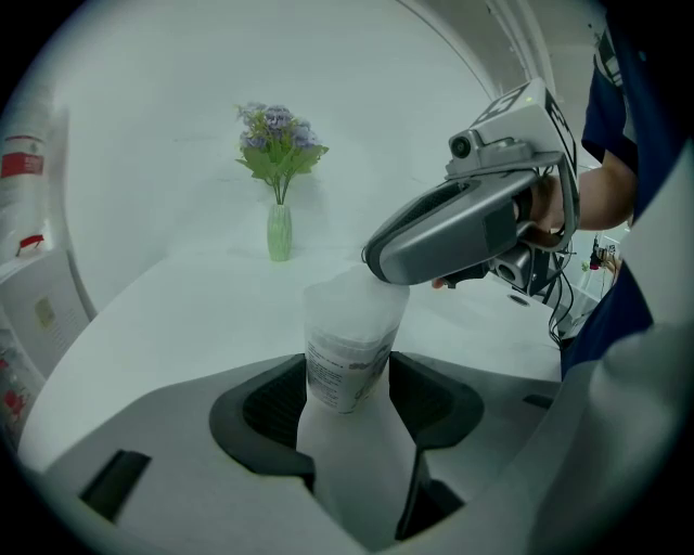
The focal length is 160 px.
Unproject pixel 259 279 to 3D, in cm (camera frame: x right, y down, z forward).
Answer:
(-15.8, 0.6, 27.1)

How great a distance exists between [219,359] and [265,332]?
0.05 meters

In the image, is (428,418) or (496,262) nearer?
(428,418)

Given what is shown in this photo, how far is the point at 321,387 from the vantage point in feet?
0.26

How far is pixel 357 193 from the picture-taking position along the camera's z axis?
0.53m

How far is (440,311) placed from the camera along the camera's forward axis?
23.7cm

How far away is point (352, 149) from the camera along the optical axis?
46.2 cm

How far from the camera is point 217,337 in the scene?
13.5 centimetres

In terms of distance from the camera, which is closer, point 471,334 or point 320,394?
point 320,394

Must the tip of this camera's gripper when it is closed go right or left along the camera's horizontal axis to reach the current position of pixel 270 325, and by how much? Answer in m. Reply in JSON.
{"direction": "left", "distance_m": 0.094}

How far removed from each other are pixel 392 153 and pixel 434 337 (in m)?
0.65

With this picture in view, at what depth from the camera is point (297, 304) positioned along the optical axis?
21.7 centimetres

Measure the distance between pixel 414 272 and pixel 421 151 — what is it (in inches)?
31.81

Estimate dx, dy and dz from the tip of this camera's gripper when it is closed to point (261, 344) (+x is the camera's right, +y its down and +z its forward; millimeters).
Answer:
(-92, 13, 31)

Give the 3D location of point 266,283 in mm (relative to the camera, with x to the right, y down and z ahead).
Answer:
(-139, 13, 259)

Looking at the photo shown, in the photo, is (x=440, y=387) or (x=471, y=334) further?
(x=471, y=334)

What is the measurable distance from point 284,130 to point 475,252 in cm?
31.9

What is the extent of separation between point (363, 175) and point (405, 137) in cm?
27.4

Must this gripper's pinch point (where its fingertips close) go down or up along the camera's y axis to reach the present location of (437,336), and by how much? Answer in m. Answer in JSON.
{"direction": "down", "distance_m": 0.021}

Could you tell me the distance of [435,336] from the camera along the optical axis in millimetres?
179

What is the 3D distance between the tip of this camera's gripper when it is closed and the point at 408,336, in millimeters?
93

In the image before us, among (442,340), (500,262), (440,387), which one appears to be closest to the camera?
(440,387)

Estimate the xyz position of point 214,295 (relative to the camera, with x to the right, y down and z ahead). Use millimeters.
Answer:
(-197, 29, 200)

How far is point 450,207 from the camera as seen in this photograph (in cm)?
7.2

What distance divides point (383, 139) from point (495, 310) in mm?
638

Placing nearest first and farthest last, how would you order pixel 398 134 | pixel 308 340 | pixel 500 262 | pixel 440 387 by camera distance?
pixel 440 387 → pixel 308 340 → pixel 500 262 → pixel 398 134

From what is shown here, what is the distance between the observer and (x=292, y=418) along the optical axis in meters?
0.07
